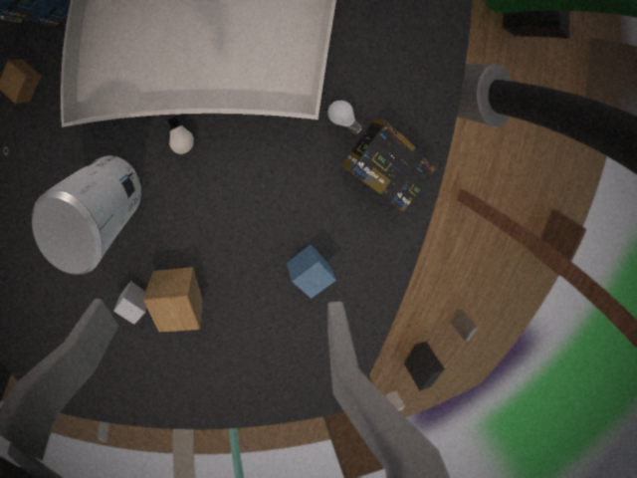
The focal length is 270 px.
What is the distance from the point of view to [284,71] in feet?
0.717

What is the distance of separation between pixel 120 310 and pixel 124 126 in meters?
0.219

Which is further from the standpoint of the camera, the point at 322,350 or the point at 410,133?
the point at 322,350

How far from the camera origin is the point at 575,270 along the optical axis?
77.3 cm

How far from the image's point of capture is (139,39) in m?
0.160

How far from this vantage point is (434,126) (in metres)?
0.290

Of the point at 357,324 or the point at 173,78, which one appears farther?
the point at 357,324

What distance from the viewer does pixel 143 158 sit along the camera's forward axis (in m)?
0.223

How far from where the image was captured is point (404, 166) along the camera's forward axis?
0.911ft

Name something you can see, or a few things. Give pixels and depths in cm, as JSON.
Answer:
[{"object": "bulb", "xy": [179, 136], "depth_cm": 20.7}, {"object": "block", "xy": [174, 300], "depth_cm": 25.4}, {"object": "cube", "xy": [311, 272], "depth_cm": 30.2}, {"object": "box", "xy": [389, 163], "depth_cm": 27.1}, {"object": "can", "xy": [86, 213], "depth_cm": 13.6}]

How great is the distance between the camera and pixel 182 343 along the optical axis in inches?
14.19

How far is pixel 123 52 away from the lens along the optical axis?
0.160 m

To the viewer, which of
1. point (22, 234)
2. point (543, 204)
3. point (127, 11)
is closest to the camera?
point (127, 11)

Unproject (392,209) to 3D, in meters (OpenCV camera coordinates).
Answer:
(0.097, -0.038, 0.336)

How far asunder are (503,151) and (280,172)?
183.6 centimetres

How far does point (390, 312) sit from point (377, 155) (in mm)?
291

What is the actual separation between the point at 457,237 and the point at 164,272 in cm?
185.3

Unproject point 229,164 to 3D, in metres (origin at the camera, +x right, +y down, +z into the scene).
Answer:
(-0.091, -0.076, 0.255)
